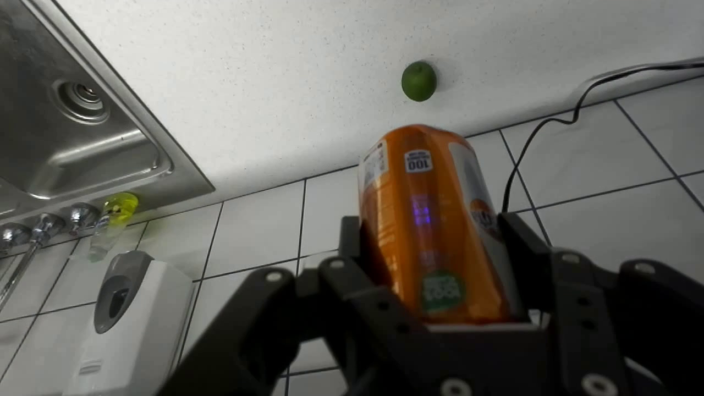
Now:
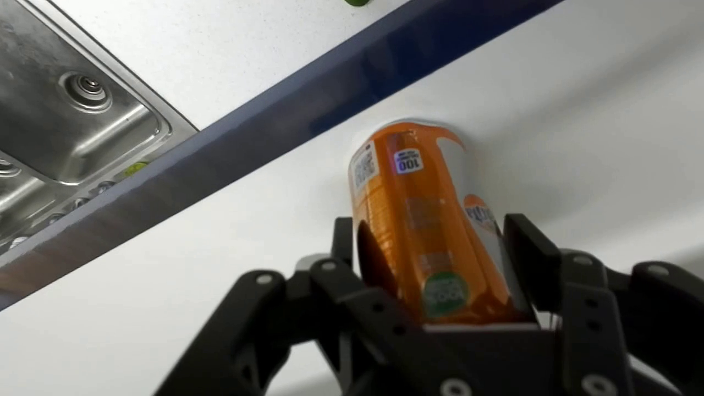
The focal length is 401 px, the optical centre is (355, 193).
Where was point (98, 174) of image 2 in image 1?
[75, 193]
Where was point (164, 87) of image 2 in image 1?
[177, 127]
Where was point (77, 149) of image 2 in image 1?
[55, 157]
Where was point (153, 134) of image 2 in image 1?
[149, 167]
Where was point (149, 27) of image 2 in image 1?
[178, 67]
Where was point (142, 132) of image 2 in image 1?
[136, 159]
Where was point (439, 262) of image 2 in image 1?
moved
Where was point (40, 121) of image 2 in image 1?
[19, 121]
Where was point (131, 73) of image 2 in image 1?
[143, 107]
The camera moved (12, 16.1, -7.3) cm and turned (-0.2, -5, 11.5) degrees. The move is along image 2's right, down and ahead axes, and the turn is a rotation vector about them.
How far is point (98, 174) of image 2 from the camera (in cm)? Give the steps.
Match in image 1: (75, 193)
Lens distortion: small
Corrected for the turn = (75, 193) rotated by (0.2, 5, -11.5) degrees = (129, 241)
Shift in y = 241 - 174 = 67 px
Pixels from centre = 241 - 193 = 48 px
Depth = (focal length * move down - pixels from centre * move ahead) / shift = (401 * 16.1 - 48 * (-7.3)) / 67 = (6456.1 - (-350.4)) / 67 = 6806.5 / 67 = 101.6 cm
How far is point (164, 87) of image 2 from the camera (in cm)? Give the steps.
Match in image 1: (177, 127)
Lens distortion: small
Corrected for the turn = (177, 127) rotated by (0.2, 5, -11.5) degrees = (208, 160)
Shift in y = 160 - 87 = 73 px
Pixels from centre = 160 - 193 = -33 px
Depth = (focal length * move down - pixels from centre * move ahead) / shift = (401 * 16.1 - (-33) * (-7.3)) / 73 = (6456.1 - 240.9) / 73 = 6215.2 / 73 = 85.1 cm
